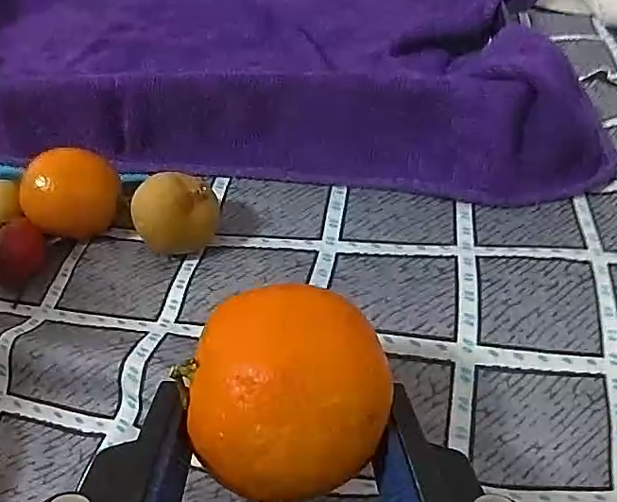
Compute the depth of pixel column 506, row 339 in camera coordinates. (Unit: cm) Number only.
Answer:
15.1
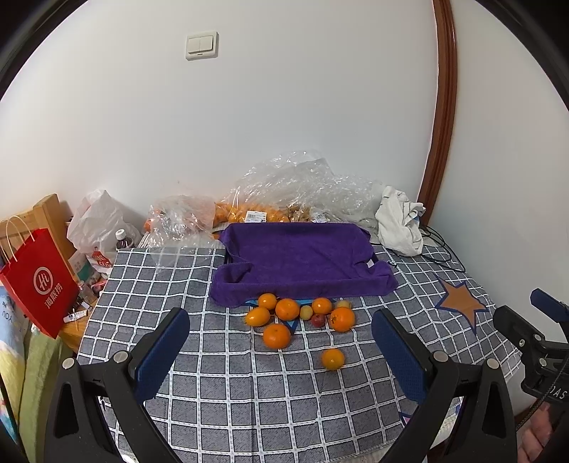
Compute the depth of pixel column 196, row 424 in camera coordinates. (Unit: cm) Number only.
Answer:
20.2
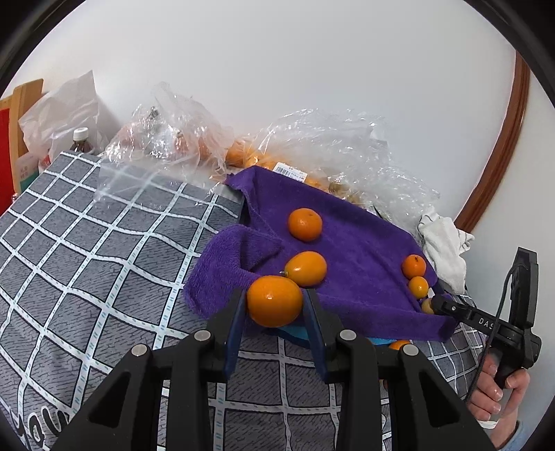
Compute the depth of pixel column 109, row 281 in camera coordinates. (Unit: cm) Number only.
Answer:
11.9
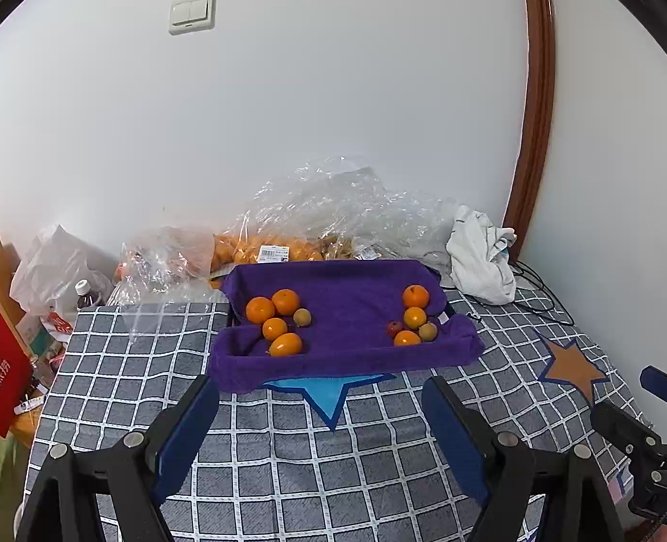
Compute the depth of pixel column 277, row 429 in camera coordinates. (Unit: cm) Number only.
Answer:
27.4
